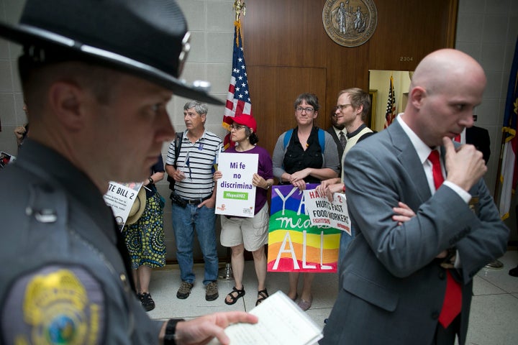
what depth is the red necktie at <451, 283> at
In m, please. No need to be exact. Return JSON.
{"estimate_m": 1.3}
